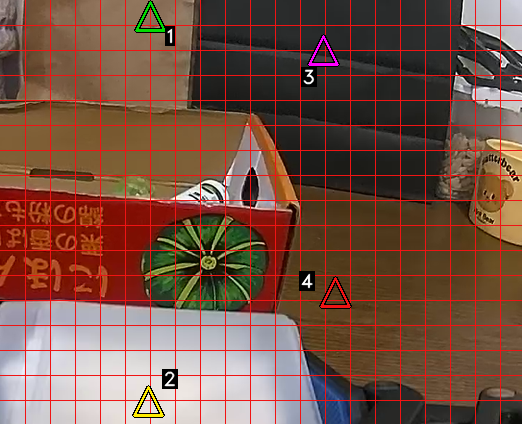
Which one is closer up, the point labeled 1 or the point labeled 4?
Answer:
the point labeled 4
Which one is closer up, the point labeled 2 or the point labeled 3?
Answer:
the point labeled 2
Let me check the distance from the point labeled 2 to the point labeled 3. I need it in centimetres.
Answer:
45.0 centimeters
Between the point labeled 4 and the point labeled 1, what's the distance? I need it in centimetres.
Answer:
35.6 centimeters
